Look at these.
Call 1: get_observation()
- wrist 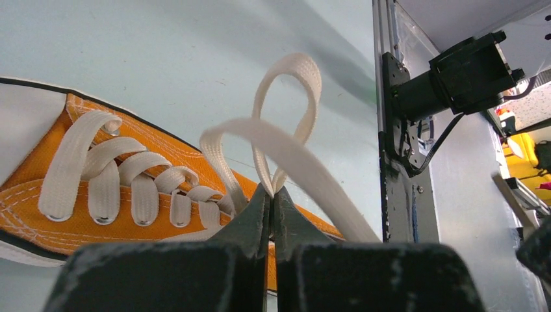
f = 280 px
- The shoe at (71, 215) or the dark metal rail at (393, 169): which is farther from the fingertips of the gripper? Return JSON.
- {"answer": "dark metal rail"}
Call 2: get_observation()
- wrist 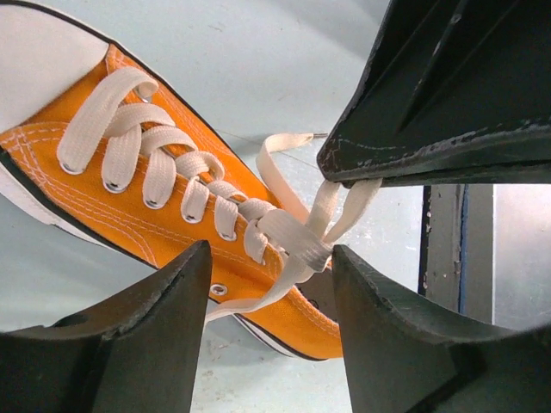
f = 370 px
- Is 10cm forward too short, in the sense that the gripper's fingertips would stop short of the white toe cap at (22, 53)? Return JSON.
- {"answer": false}
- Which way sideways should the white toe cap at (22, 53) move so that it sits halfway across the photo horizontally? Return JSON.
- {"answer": "right"}
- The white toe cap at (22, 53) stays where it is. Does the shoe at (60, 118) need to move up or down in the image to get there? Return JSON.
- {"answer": "up"}
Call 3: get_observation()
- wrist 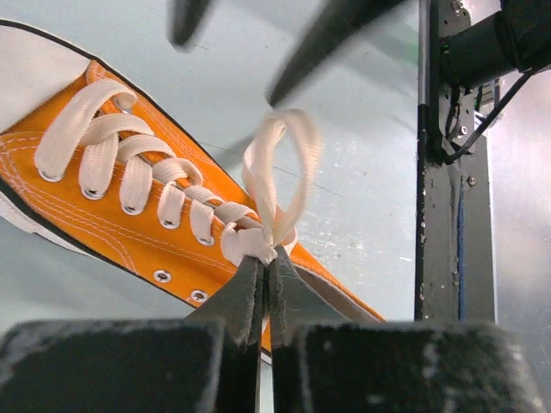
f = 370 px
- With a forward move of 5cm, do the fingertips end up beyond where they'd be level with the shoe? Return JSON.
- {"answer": true}
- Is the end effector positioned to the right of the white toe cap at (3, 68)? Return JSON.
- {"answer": true}
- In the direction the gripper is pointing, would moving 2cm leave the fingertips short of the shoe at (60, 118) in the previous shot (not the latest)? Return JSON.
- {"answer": true}
